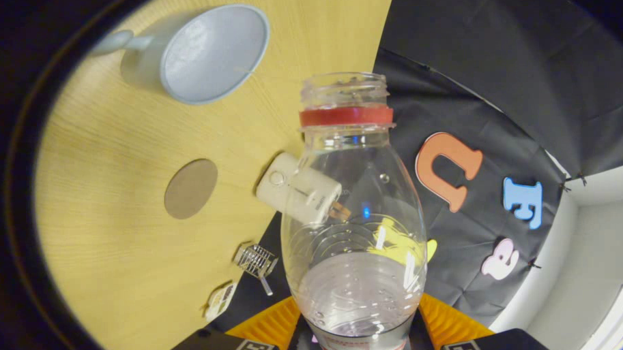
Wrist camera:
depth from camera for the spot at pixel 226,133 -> 34.5 cm
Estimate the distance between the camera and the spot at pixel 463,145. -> 84.4 cm
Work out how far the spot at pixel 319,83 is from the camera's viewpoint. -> 7.8 cm
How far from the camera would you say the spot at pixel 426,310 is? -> 8.6 cm
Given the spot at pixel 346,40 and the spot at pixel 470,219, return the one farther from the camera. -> the spot at pixel 470,219
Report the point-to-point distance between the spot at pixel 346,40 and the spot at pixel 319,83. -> 52.9 cm
